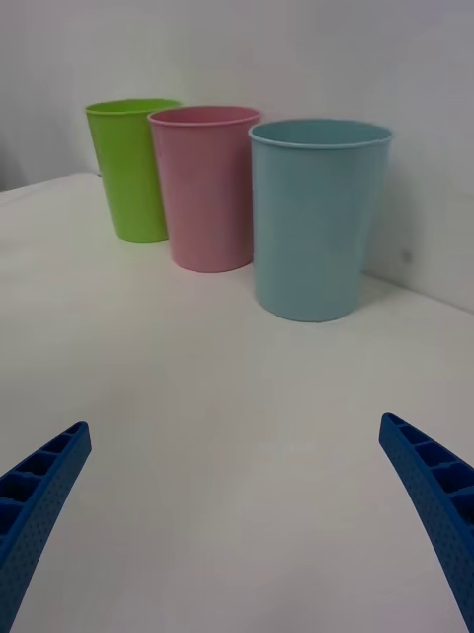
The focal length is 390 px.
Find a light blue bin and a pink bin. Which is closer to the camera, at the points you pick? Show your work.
Light blue bin: at (315, 201), depth ≈ 41.7 cm
Pink bin: at (204, 168), depth ≈ 52.9 cm
Comparison: 41.7 < 52.9
Closer to the camera: light blue bin
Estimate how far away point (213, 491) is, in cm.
32.5
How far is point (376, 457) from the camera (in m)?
0.35
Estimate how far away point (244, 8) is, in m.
0.56
